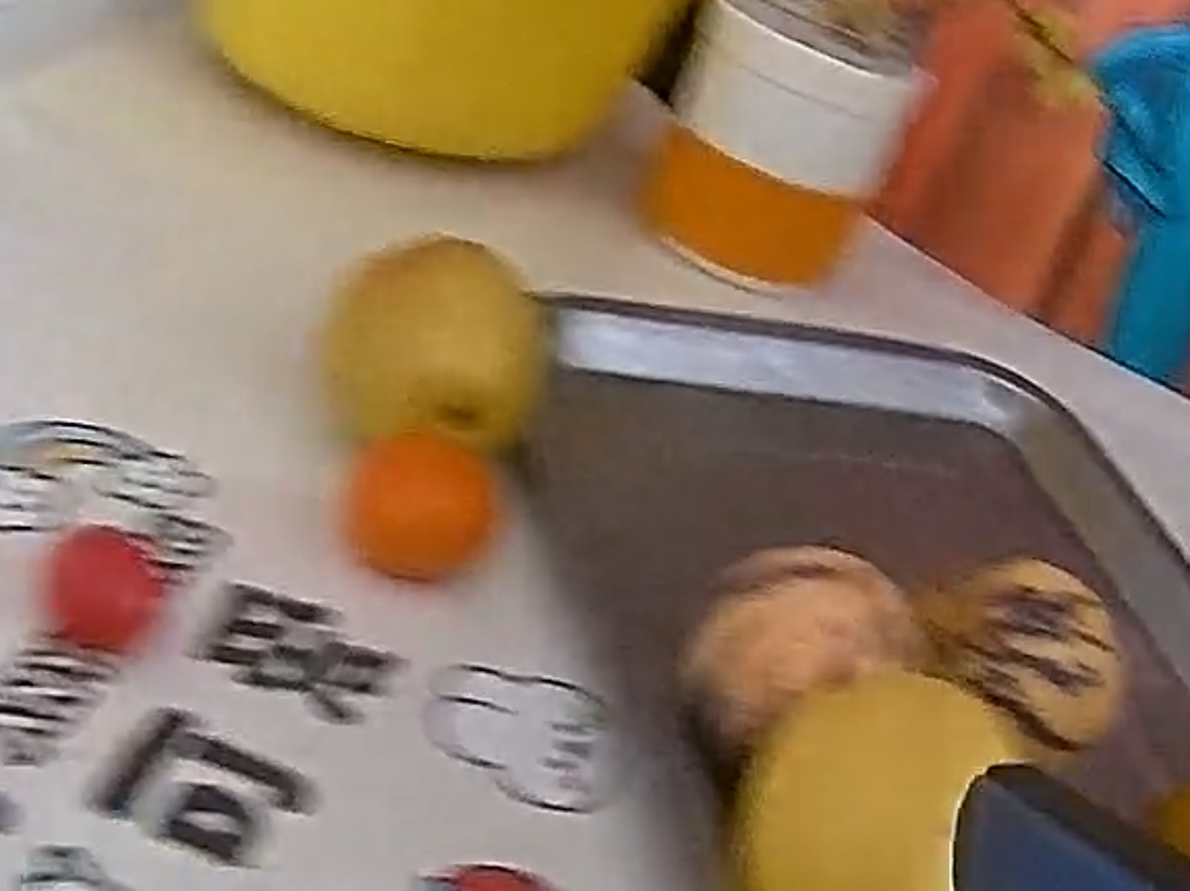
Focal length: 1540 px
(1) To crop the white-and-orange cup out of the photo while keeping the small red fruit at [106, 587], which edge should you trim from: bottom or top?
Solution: top
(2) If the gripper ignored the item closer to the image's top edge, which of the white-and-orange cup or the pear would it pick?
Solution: the pear
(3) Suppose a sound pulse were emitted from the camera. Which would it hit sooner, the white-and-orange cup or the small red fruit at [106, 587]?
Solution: the small red fruit
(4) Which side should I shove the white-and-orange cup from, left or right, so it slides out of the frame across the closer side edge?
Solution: left
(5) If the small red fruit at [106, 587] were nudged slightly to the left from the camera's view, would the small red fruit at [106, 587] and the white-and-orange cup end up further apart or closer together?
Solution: further apart
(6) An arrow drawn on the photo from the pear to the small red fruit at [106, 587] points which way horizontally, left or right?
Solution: left
